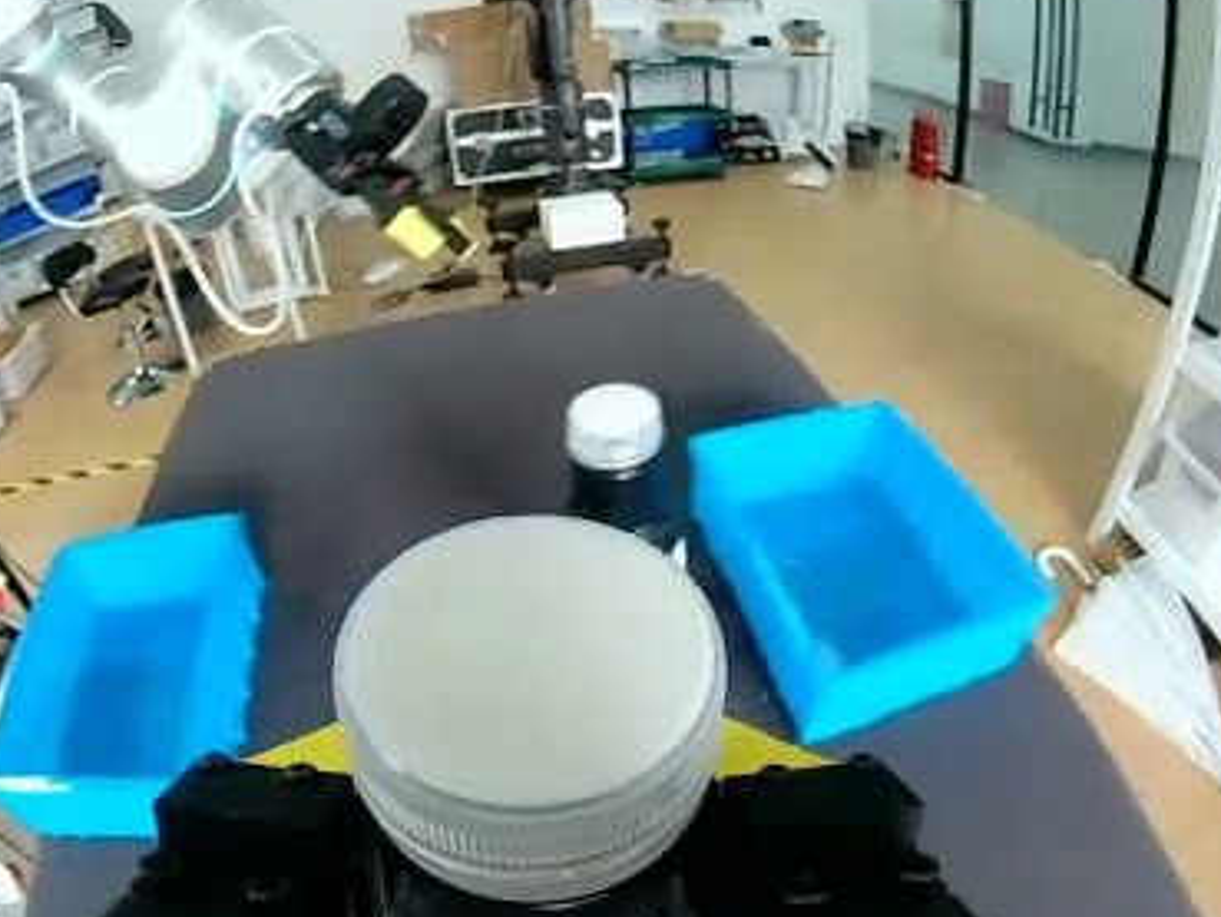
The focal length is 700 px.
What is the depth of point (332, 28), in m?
3.454
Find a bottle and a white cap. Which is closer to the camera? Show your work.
Bottle: pixel (613, 422), depth ≈ 30.0 cm
White cap: pixel (531, 663), depth ≈ 7.3 cm
Comparison: 7.3 < 30.0
Closer: white cap
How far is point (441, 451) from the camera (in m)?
0.630
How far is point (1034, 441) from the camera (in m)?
1.764
